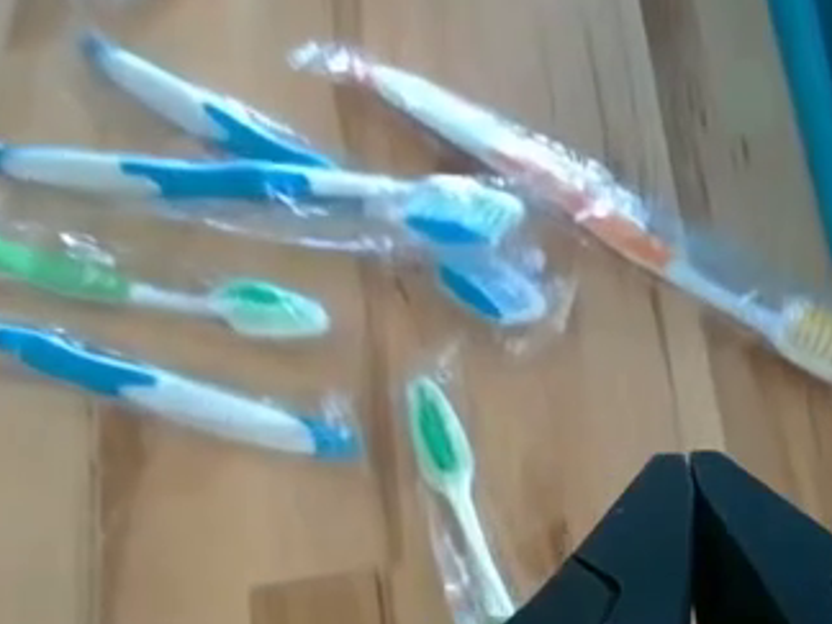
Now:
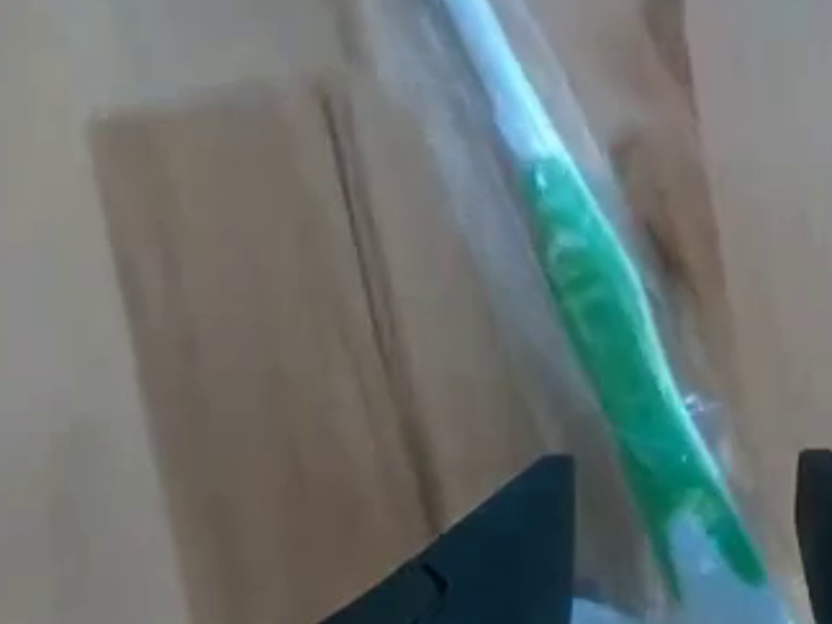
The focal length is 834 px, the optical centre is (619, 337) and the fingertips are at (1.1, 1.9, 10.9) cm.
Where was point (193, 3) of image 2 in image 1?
[319, 528]
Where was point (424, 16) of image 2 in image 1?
[448, 538]
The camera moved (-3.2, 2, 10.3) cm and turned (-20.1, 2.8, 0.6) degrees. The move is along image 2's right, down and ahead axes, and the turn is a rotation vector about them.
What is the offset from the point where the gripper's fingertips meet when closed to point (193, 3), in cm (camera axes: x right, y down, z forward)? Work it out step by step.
Same point in image 1: (319, 528)
Lens distortion: small
With the camera's turn undone = (319, 528) rotated by (20.1, -2.8, -0.6) degrees = (278, 236)
Shift in y = 236 - 3 = 233 px
Pixels from centre = 236 - 337 = -101 px
Depth = (focal length · move down - pixels from centre · move ahead) / shift = (834 · 2 - (-101) · 10.3) / 233 = (1668 - (-1040.3)) / 233 = 2708.3 / 233 = 11.6 cm
Right of the camera = (x - centre x) · depth / focal length = (193 - 619) · 11.6 / 834 = -5.9 cm
Down from the camera = (y - centre y) · depth / focal length = (3 - 337) · 11.6 / 834 = -4.6 cm
From the fingertips = (right, down, depth) - fingertips = (-5.9, -4.6, 11.6) - (1.1, 1.9, 10.9) = (-7.0, -6.5, 0.7) cm
Between the fingers? no
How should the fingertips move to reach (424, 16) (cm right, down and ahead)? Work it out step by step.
Same point in image 1: (448, 538)
Lens distortion: small
With the camera's turn undone = (448, 538) rotated by (20.1, -2.8, -0.6) degrees = (410, 244)
Shift in y = 244 - 16 = 228 px
Pixels from centre = 244 - 337 = -93 px
Depth = (focal length · move down - pixels from centre · move ahead) / shift = (834 · 2 - (-93) · 10.3) / 228 = (1668 - (-957.9)) / 228 = 2625.9 / 228 = 11.5 cm
Right of the camera = (x - centre x) · depth / focal length = (424 - 619) · 11.5 / 834 = -2.7 cm
Down from the camera = (y - centre y) · depth / focal length = (16 - 337) · 11.5 / 834 = -4.4 cm
From the fingertips = (right, down, depth) - fingertips = (-2.7, -4.4, 11.5) - (1.1, 1.9, 10.9) = (-3.8, -6.3, 0.6) cm
Between the fingers? no
